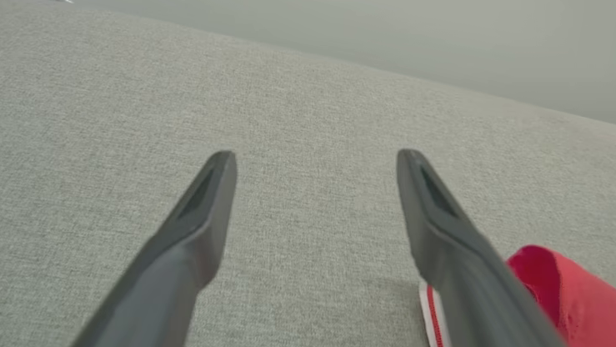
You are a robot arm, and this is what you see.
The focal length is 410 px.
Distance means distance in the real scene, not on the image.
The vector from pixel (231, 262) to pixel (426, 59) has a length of 0.59 metres.
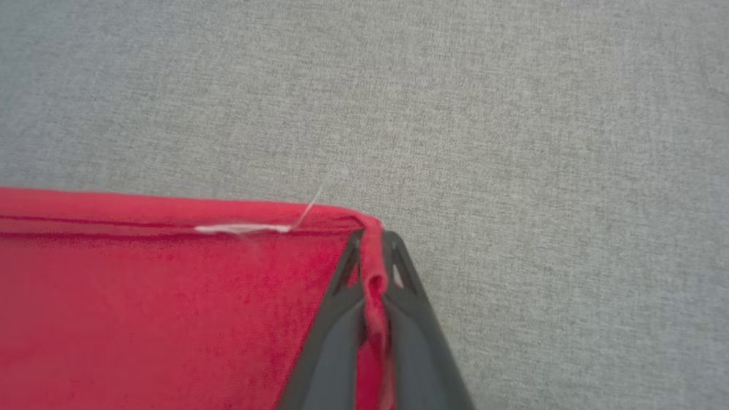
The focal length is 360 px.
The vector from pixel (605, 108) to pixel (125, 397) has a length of 0.24 metres.
